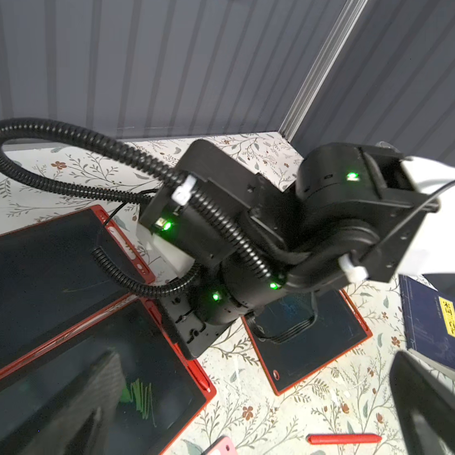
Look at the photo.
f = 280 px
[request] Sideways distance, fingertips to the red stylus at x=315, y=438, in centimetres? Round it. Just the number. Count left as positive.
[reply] -7
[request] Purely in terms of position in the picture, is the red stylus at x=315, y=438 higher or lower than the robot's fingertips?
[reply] lower
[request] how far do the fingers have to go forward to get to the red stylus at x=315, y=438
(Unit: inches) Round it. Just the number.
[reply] 4
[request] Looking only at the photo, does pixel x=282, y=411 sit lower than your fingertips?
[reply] yes
